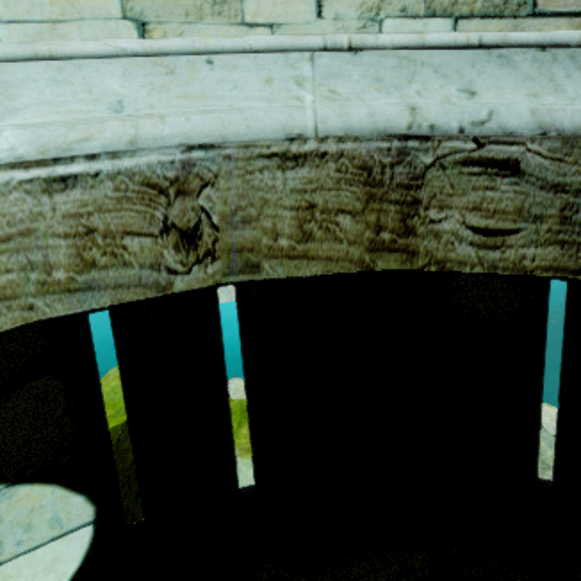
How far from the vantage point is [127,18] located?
376 cm

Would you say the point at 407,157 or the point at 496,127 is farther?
the point at 407,157

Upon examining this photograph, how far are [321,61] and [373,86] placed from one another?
15 centimetres

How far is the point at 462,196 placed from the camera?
1.49m

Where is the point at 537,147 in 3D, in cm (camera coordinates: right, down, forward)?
(64, -37, 137)

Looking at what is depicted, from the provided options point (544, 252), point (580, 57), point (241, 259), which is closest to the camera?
point (580, 57)

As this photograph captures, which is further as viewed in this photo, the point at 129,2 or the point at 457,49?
the point at 129,2

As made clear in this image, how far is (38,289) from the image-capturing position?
5.05 feet

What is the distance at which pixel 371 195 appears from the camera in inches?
61.1

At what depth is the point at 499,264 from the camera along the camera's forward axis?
5.07 feet

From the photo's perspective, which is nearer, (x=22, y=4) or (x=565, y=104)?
(x=565, y=104)

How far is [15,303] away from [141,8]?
9.65ft

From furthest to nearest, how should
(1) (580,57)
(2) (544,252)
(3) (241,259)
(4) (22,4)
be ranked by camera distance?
(4) (22,4)
(3) (241,259)
(2) (544,252)
(1) (580,57)

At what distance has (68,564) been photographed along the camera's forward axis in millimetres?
5262

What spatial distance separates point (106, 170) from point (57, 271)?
28 centimetres

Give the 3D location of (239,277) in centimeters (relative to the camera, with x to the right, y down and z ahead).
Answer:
(-13, -4, 167)

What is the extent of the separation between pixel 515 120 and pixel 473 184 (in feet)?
0.72

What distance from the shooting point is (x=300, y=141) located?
1.49 m

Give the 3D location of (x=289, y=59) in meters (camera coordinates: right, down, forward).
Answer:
(-0.01, -0.61, 1.47)

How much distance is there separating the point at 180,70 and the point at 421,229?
77cm

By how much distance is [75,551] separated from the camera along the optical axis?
17.2ft

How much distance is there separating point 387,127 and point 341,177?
0.64ft

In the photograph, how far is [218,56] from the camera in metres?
1.46
